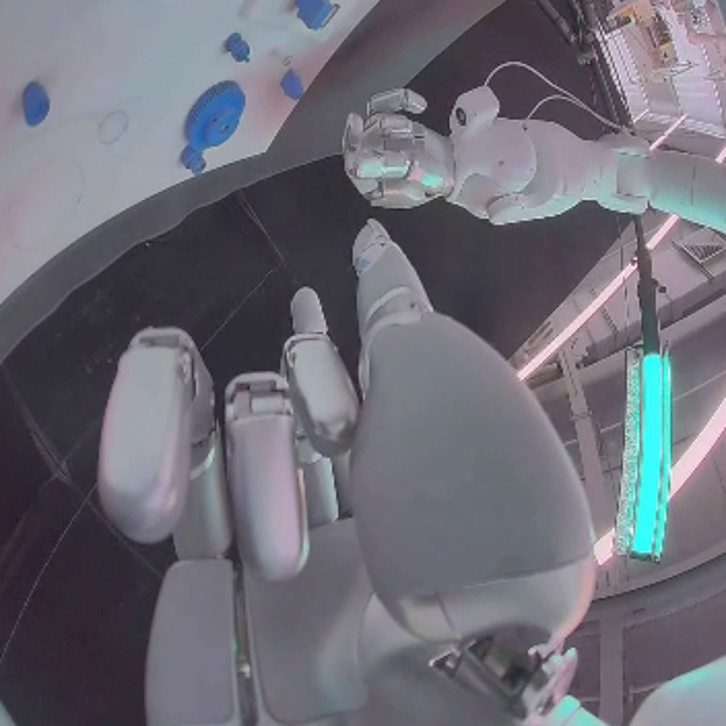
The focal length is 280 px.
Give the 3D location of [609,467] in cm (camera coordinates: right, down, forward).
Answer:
(242.9, 87.0, 201.8)

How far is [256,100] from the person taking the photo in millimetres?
234

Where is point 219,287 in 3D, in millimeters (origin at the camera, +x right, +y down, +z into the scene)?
(-438, -179, 775)

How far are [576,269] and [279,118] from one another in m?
1.45

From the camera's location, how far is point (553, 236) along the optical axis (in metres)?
1.03

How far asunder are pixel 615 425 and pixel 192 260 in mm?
3399

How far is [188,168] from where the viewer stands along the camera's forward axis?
21.6 centimetres

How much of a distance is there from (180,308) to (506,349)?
1.32 m

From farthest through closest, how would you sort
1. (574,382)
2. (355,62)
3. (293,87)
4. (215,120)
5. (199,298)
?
1. (574,382)
2. (199,298)
3. (355,62)
4. (293,87)
5. (215,120)

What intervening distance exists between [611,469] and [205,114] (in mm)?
3326

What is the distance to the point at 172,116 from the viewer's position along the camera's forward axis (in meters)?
0.16

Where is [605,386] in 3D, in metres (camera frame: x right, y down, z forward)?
(2.522, 0.226, 2.216)

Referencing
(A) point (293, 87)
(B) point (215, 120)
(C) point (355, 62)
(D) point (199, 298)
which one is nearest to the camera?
(B) point (215, 120)

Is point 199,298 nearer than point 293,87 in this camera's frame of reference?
No

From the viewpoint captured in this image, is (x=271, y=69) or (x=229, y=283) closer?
(x=271, y=69)

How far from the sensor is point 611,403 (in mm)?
2142

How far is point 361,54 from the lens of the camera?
0.985ft

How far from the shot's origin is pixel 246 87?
0.20 metres

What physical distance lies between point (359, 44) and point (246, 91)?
17.3 centimetres

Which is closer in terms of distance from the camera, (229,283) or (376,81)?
(376,81)

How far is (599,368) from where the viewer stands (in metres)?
2.31

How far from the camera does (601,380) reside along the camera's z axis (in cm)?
226.2

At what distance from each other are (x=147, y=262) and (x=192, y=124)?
1.987ft
